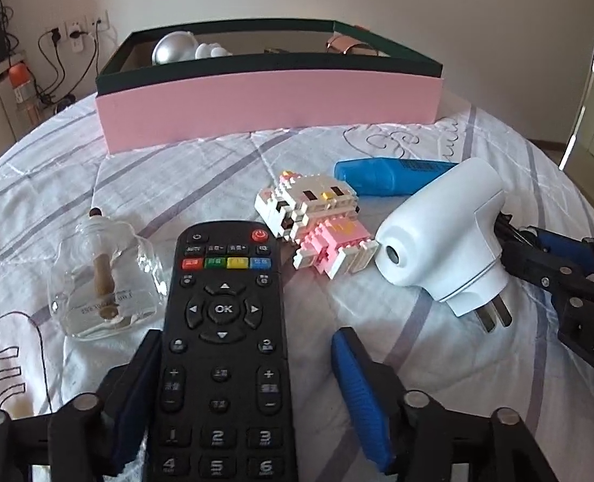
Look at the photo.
**Which has the larger depth value, the spot at pixel 125,388 or the spot at pixel 313,276? Answer in a sentence.**
The spot at pixel 313,276 lies farther out.

**Relative to the camera, is the long black plastic remote control at pixel 223,380 nearer than the wooden stopper at pixel 104,283? Reply YES or NO.**
YES.

**Please give distance of the spot at pixel 313,276 from the long black plastic remote control at pixel 223,380. No need to be exact. Answer in a sentence.**
I'd say 63 mm.

**Which one is more in the foreground, the spot at pixel 321,374 or the spot at pixel 4,164? Tell me briefly.**
The spot at pixel 321,374, I think.

**For the spot at pixel 320,108 and the spot at pixel 472,475, whose distance to the camera is larger? Answer in a sentence.**
The spot at pixel 320,108 is more distant.

